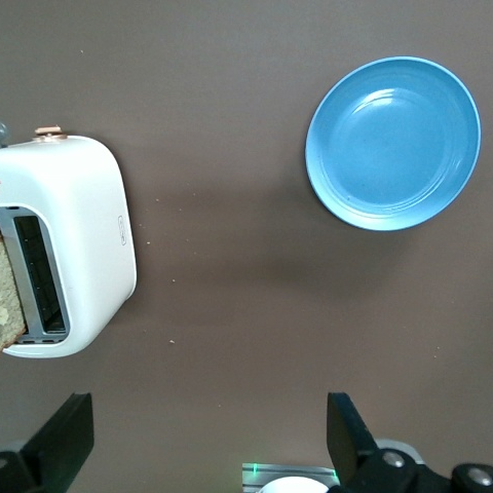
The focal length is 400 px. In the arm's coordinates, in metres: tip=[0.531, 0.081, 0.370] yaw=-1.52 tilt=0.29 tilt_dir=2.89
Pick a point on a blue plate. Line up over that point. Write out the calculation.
Blue plate: at (393, 136)
Spot straight below the gripper: (253, 193)
Gap right in the picture ≈ 0.170 m
Gap up in the picture ≈ 0.069 m
Picture right, in the arm's axes = (cos(yaw), sin(yaw)) = (cos(-1.52), sin(-1.52)) = (0.051, -0.999)
Picture up, in the arm's axes = (-sin(yaw), cos(yaw)) = (0.999, 0.051)
Move = gap right · picture right + gap up · picture up = 0.170 · (0.051, -0.999) + 0.069 · (0.999, 0.051) = (0.078, -0.166) m
Target = tip + move = (0.531, 0.081) + (0.078, -0.166) = (0.609, -0.085) m
Distance to move = √(0.078² + (-0.166)²) = 0.183 m
Already lined up (within 0.02 m)? 0.183 ≥ 0.02, so no
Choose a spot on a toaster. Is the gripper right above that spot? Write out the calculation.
Toaster: at (49, 192)
Spot straight below the gripper: (253, 193)
Gap right in the picture ≈ -0.180 m
Gap up in the picture ≈ 0.039 m
Picture right, in the arm's axes = (cos(yaw), sin(yaw)) = (cos(-1.52), sin(-1.52)) = (0.051, -0.999)
Picture up, in the arm's axes = (-sin(yaw), cos(yaw)) = (0.999, 0.051)
Move = gap right · picture right + gap up · picture up = -0.180 · (0.051, -0.999) + 0.039 · (0.999, 0.051) = (0.030, 0.182) m
Target = tip + move = (0.531, 0.081) + (0.030, 0.182) = (0.561, 0.263) m
Distance to move = √(0.030² + 0.182²) = 0.184 m
Lined up (within 0.02 m)? 0.184 ≥ 0.02, so no
